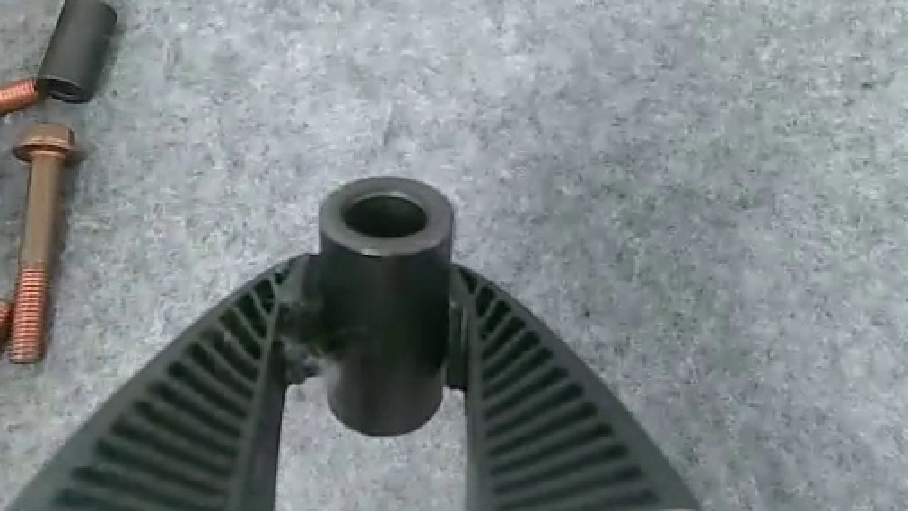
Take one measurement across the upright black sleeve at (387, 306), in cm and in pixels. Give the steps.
Actual size ≈ 2.0 cm
Edge pixels: (305, 303), (450, 310)
Size in the image = √((450 − 305)² + (310 − 303)²) = 145 px
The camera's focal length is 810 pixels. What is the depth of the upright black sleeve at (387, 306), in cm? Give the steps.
Depth = focal length × actual size / size in the image = 810 × 2.0 / 145 = 11.2 cm
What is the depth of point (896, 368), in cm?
21.5
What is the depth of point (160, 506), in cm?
8.0
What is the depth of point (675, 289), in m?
0.231
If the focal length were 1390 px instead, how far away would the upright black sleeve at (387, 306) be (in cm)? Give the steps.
Depth = focal length × actual size / size in the image = 1390 × 2.0 / 145 = 19.2 cm
